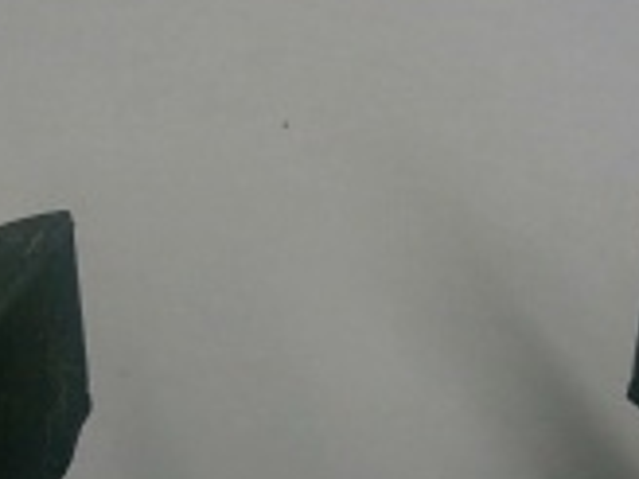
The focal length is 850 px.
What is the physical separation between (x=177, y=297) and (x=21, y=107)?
71 millimetres

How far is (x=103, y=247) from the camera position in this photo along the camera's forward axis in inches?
7.21

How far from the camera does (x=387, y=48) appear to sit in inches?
7.17

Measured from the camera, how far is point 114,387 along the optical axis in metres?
0.168

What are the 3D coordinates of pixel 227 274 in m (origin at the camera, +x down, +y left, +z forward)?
(0.007, 0.019, 0.171)

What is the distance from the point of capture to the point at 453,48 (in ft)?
0.580

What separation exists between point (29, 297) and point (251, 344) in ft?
0.264

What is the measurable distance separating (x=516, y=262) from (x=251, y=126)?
6.5 centimetres

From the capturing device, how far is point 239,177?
0.180m

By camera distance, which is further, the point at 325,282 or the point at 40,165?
the point at 40,165

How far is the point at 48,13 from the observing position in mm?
218

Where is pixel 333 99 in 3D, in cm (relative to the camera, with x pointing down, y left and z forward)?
(-2.9, -0.3, 18.1)

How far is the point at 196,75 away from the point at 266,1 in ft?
0.078

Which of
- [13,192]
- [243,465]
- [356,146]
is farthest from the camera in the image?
[13,192]

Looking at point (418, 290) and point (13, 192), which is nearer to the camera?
point (418, 290)

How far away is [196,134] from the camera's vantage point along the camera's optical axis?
0.617ft

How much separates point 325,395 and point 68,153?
0.088 m

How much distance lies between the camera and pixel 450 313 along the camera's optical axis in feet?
0.505

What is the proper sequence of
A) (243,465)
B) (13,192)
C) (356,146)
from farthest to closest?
(13,192) > (356,146) > (243,465)

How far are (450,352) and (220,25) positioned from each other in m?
0.096

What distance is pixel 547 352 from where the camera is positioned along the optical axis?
0.479 ft

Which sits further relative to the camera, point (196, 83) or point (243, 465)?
point (196, 83)

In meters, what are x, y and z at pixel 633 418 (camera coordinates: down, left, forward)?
(0.029, -0.051, 0.138)
